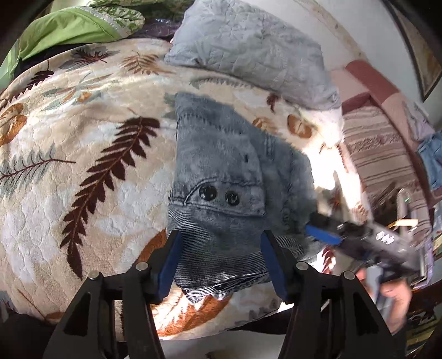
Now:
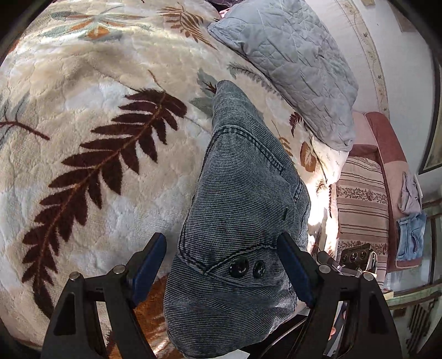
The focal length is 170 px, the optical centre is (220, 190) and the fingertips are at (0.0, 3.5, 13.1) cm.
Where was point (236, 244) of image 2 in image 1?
[199, 176]
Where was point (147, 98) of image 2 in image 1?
[130, 124]
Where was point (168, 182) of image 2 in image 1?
[156, 167]
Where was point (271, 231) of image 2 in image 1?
[236, 171]
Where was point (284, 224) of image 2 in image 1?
[249, 166]
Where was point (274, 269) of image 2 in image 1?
[250, 199]
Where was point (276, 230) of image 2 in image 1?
[241, 171]
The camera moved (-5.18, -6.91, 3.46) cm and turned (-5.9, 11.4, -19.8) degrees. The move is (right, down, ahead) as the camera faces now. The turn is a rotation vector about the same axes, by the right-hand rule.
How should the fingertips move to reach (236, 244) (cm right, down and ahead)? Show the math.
Match in image 1: (199, 176)
Lens distortion: small
Without the rotation = (199, 176) rotated by (5.9, -11.4, 19.8) degrees = (173, 145)
Disparity in y = 145 - 244 = -99 px
Pixels from centre = 145 - 190 = -45 px
Depth = (focal length * move down - pixels from centre * move ahead) / disparity = (170 * (-6.91) - (-45) * 3.46) / (-99) = (-1174.7 - (-155.7)) / (-99) = -1019 / (-99) = 10.3 cm
Right of the camera ~ 1.0 cm
Down from the camera ~ 3.4 cm
From the fingertips = (right, down, depth) - fingertips = (1.0, 3.4, 10.3) - (0.0, 3.5, 13.1) = (1.0, -0.1, -2.8) cm
Between the fingers? maybe
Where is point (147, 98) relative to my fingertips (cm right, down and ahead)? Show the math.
Match in image 1: (130, 124)
Lens distortion: too large to triangulate
Depth by eye ~ 13.0 cm
Right of the camera ~ -6.8 cm
Down from the camera ~ -8.5 cm
From the fingertips = (right, down, depth) - fingertips = (-6.8, -8.5, 13.0) - (0.0, 3.5, 13.1) = (-6.8, -12.0, -0.1) cm
Between the fingers? no
